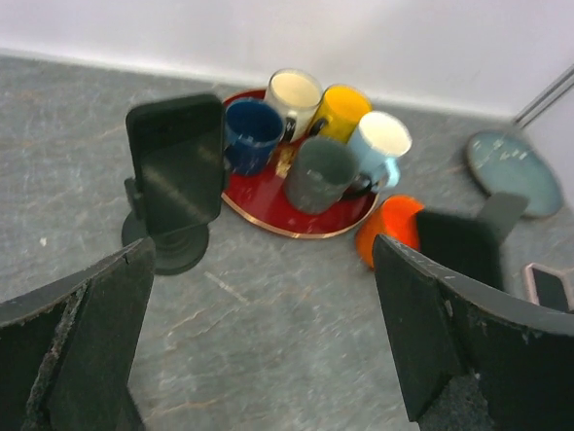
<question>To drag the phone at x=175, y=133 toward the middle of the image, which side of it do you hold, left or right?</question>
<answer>right</answer>
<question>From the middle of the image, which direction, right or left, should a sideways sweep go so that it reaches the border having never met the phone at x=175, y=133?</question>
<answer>right</answer>
